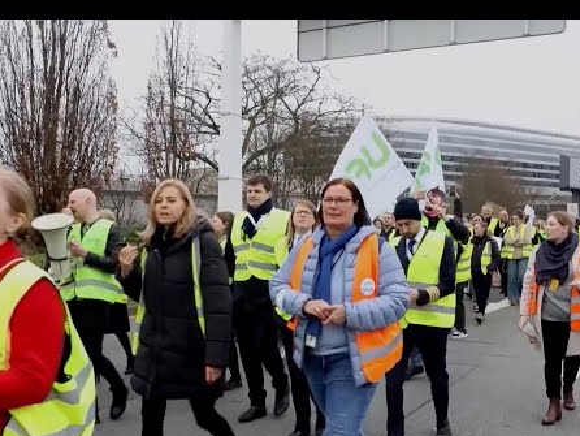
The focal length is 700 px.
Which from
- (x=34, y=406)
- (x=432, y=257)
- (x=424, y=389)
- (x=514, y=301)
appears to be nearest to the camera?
(x=34, y=406)

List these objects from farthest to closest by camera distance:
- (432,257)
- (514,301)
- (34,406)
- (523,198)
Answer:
(523,198), (514,301), (432,257), (34,406)

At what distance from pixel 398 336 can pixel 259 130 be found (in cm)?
2359

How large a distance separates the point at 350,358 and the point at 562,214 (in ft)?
10.4

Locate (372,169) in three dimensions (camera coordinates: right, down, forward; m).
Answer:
(0.85, -0.50, 7.33)

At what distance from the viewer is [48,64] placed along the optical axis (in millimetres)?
15010

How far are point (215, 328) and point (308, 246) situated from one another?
667 mm

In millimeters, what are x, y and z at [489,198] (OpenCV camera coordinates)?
(16073, -1550, 57278)

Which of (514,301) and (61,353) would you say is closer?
(61,353)

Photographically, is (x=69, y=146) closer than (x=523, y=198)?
Yes

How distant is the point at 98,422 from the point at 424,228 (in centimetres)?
308

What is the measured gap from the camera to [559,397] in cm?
583

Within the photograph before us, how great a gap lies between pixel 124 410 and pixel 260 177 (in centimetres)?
229

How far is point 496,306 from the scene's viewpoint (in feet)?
47.0

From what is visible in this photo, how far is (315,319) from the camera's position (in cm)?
351

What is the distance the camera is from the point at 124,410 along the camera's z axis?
5.83 meters

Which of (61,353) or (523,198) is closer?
(61,353)

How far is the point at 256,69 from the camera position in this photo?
2610 centimetres

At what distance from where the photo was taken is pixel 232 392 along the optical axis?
6780mm

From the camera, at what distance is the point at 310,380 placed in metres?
3.61

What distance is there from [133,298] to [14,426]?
2.15 m

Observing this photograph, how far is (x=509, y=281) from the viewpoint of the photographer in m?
14.5

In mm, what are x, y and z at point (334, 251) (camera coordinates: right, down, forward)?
(230, 174, 3617)
